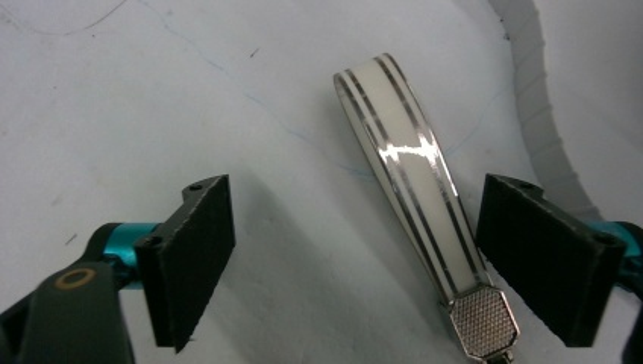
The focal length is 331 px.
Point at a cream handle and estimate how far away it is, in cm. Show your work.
Position in the image: (410, 182)
Opposite edges: (403, 228), (458, 200)
Size in pixels = √((458 − 403)² + (228 − 200)²) = 62 px
Real size ≈ 1.7 cm
Distance = focal length × real size ÷ size in pixels = 331 × 1.7 ÷ 62 = 9.1 cm
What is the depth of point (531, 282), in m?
0.070
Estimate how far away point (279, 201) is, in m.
0.107
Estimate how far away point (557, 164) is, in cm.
9.5
